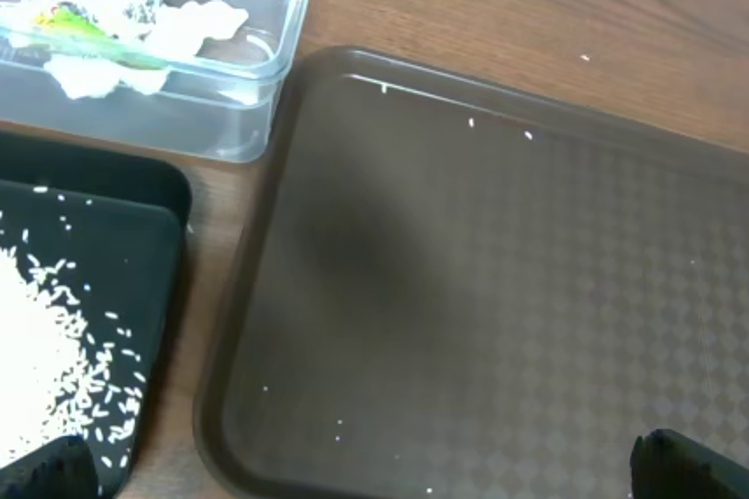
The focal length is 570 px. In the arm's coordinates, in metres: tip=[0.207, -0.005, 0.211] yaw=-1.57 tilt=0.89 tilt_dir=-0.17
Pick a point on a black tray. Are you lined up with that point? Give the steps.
Black tray: pixel (534, 281)
Spot straight below the gripper: (275, 493)
Error right in the picture: about 0.158 m
Error up in the picture: about 0.131 m
Picture right, in the arm's axes = (cos(yaw), sin(yaw)) = (cos(-1.57), sin(-1.57)) = (0.001, -1.000)
Picture up, in the arm's axes = (-sin(yaw), cos(yaw)) = (1.000, 0.001)
Move = error right * picture right + error up * picture up = 0.158 * (0.001, -1.000) + 0.131 * (1.000, 0.001) = (0.131, -0.158) m
Target = tip + move = (0.207, -0.005) + (0.131, -0.158) = (0.338, -0.163) m
Length of the move = sqrt(0.131^2 + (-0.158)^2) = 0.205 m
Lined up (within 0.02 m)? 0.205 >= 0.02, so no
